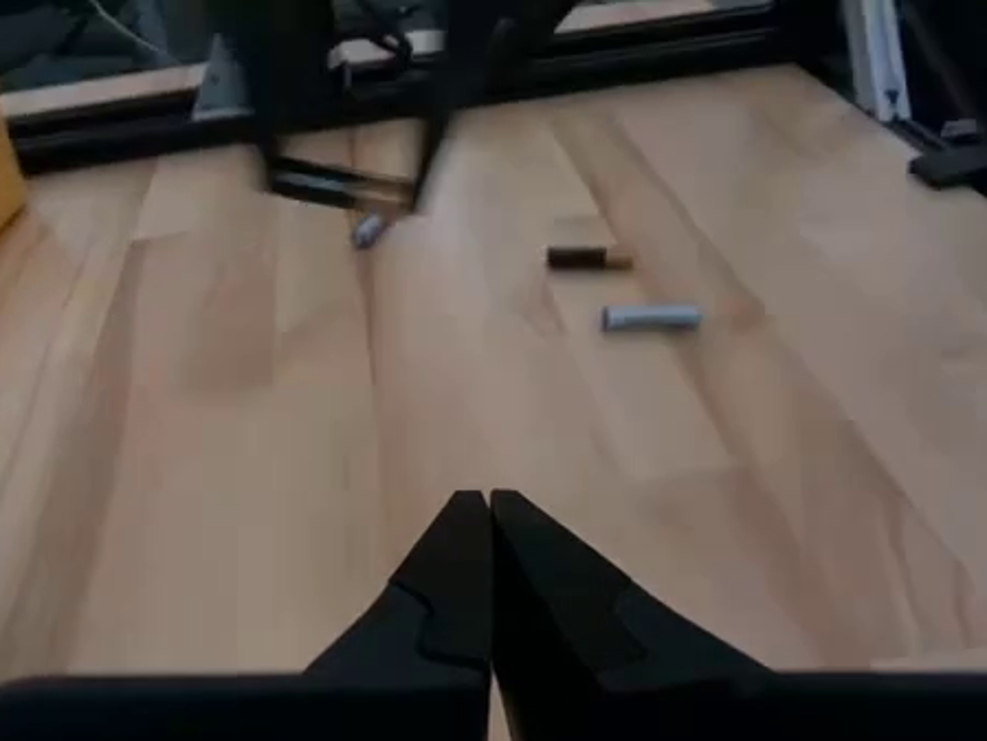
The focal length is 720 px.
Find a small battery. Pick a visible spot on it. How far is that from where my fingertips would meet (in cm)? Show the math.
Where the fingertips would meet: pixel (484, 524), depth ≈ 11.0 cm
Small battery: pixel (625, 317), depth ≈ 33.1 cm
Forward = object depth - fingertip depth = 33.1 - 11.0 = 22.1 cm
Right of the fingertips ≈ 8.6 cm
Down from the fingertips ≈ -5.7 cm
Distance = √(forward² + right² + down²) = √(22.1² + 8.6² + (-5.7)²) = 24.4 cm
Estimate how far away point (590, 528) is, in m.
0.254
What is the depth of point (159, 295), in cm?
38.6
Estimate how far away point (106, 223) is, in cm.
45.1
